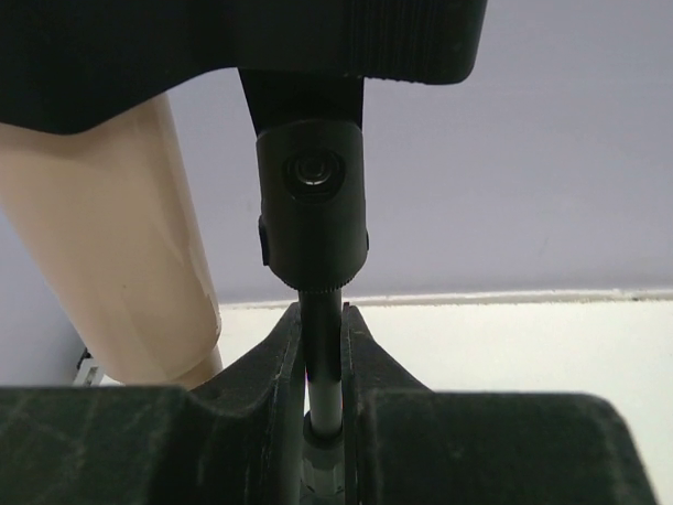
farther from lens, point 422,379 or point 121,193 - point 422,379
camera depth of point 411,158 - 38.3 cm
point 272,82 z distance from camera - 8.3 cm
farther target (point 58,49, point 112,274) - point 112,274
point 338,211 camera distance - 9.7 cm
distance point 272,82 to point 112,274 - 6.0 cm
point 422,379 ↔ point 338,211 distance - 35.3 cm
